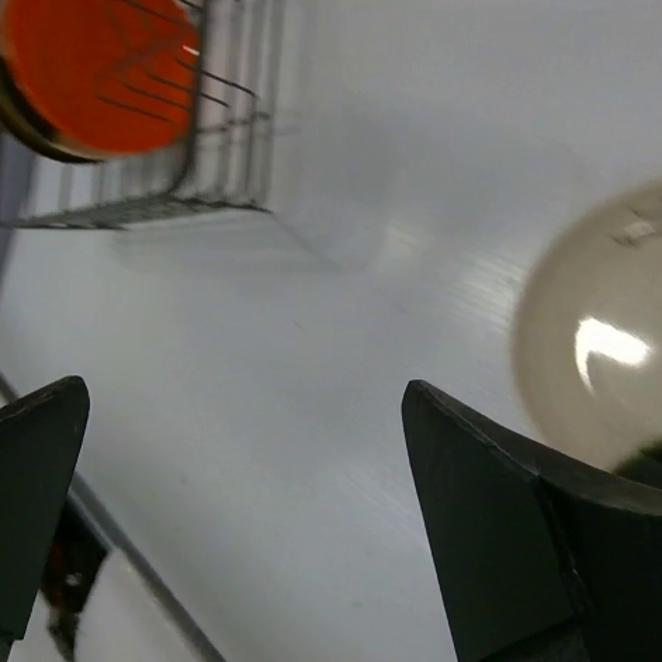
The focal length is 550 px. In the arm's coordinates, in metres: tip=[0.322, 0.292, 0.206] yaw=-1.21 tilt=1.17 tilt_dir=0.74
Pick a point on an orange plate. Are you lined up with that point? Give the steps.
Orange plate: at (100, 63)
Where the gripper would land if lowered vertically: (488, 399)
Offset right in the image ≈ -0.240 m
Offset up in the image ≈ 0.250 m
Image right, in the arm's axes = (cos(yaw), sin(yaw)) = (cos(-1.21), sin(-1.21)) = (0.353, -0.936)
Image up, in the arm's axes = (-sin(yaw), cos(yaw)) = (0.936, 0.353)
Move = offset right × image right + offset up × image up = -0.240 × (0.353, -0.936) + 0.250 × (0.936, 0.353) = (0.149, 0.313) m
New position = tip + move = (0.322, 0.292) + (0.149, 0.313) = (0.471, 0.605) m
Distance to move = √(0.149² + 0.313²) = 0.347 m
Lined up (within 0.02 m)? 0.347 ≥ 0.02, so no
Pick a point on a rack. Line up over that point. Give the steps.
Rack: at (218, 169)
Where the gripper would land if lowered vertically: (488, 399)
Offset right in the image ≈ -0.201 m
Offset up in the image ≈ 0.184 m
Image right, in the arm's axes = (cos(yaw), sin(yaw)) = (cos(-1.21), sin(-1.21)) = (0.353, -0.936)
Image up, in the arm's axes = (-sin(yaw), cos(yaw)) = (0.936, 0.353)
Move = offset right × image right + offset up × image up = -0.201 × (0.353, -0.936) + 0.184 × (0.936, 0.353) = (0.101, 0.253) m
New position = tip + move = (0.322, 0.292) + (0.101, 0.253) = (0.423, 0.545) m
Distance to move = √(0.101² + 0.253²) = 0.272 m
Lined up before the move (within 0.02 m)? 0.272 ≥ 0.02, so no
